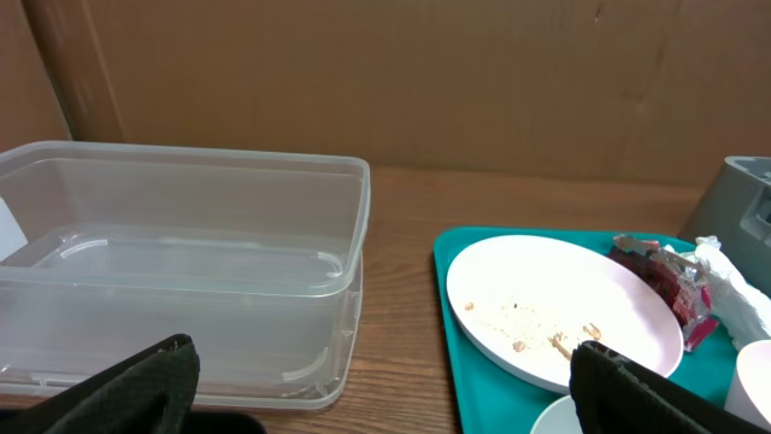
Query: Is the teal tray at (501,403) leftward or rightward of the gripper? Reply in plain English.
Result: For alignment with the teal tray at (501,403), the direction of travel is right.
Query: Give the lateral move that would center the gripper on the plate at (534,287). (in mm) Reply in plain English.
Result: To line the gripper up with the plate at (534,287), it needs to move 139 millimetres right.
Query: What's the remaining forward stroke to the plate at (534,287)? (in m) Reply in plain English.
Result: The along-axis distance from the fingertips to the plate at (534,287) works out to 0.23 metres.
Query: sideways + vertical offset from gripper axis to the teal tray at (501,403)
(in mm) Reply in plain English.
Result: The sideways and vertical offset from the gripper's axis to the teal tray at (501,403) is 80 millimetres right and 160 millimetres down.
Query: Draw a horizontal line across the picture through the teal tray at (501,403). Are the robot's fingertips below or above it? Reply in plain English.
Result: In the picture, the robot's fingertips are above the teal tray at (501,403).
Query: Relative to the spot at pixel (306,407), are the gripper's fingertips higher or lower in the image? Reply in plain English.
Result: The gripper's fingertips are higher in the image.
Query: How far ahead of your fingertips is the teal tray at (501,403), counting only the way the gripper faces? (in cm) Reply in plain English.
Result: The forward distance from the fingertips along the approach axis to the teal tray at (501,403) is 11 centimetres.
